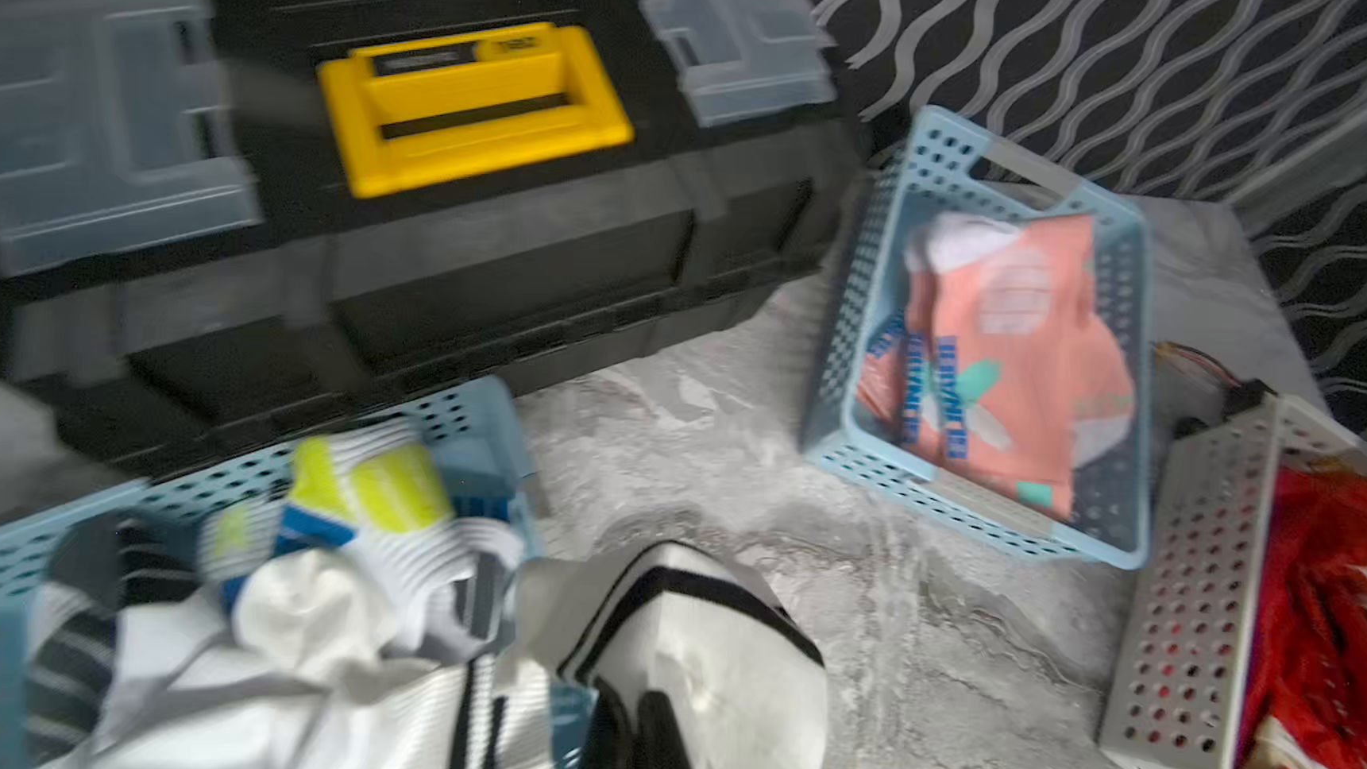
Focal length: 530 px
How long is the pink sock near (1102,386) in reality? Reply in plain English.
Somewhere around 3.3 in.
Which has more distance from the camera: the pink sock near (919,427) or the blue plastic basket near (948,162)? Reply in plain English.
The blue plastic basket is the more distant one.
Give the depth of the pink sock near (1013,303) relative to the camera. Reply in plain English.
Its depth is about 14.4 in.
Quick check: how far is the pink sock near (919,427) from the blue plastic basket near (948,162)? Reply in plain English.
Just about 9.0 in.
